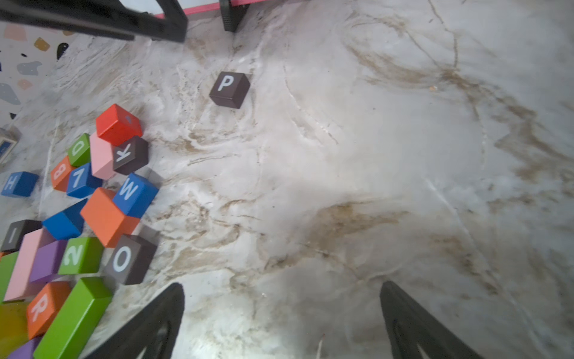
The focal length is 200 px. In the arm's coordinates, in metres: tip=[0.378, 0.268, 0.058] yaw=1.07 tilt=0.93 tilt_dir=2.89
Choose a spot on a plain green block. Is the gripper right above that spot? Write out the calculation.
Plain green block: at (72, 327)
Where the gripper would land: (303, 289)
Offset right in the image ~ -0.180 m
Offset up in the image ~ -0.028 m
Image right, in the arm's axes = (cos(yaw), sin(yaw)) = (cos(1.07), sin(1.07)) = (0.480, 0.877)
Image up, in the arm's axes = (-sin(yaw), cos(yaw)) = (-0.877, 0.480)
Move = offset right * image right + offset up * image up = -0.180 * (0.480, 0.877) + (-0.028) * (-0.877, 0.480) = (-0.062, -0.171) m
New position = tip + move = (0.378, 0.268) + (-0.062, -0.171) = (0.316, 0.097) m
Distance to move = sqrt((-0.062)**2 + (-0.171)**2) = 0.182 m
Lined up (within 0.02 m)? 0.182 >= 0.02, so no
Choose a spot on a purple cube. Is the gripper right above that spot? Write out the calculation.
Purple cube: at (50, 253)
Where the gripper would land: (303, 289)
Offset right in the image ~ -0.241 m
Offset up in the image ~ 0.024 m
Image right, in the arm's axes = (cos(yaw), sin(yaw)) = (cos(1.07), sin(1.07)) = (0.480, 0.877)
Image up, in the arm's axes = (-sin(yaw), cos(yaw)) = (-0.877, 0.480)
Move = offset right * image right + offset up * image up = -0.241 * (0.480, 0.877) + 0.024 * (-0.877, 0.480) = (-0.137, -0.200) m
New position = tip + move = (0.378, 0.268) + (-0.137, -0.200) = (0.241, 0.068) m
Distance to move = sqrt((-0.137)**2 + (-0.200)**2) = 0.242 m
Lined up (within 0.02 m)? 0.242 >= 0.02, so no
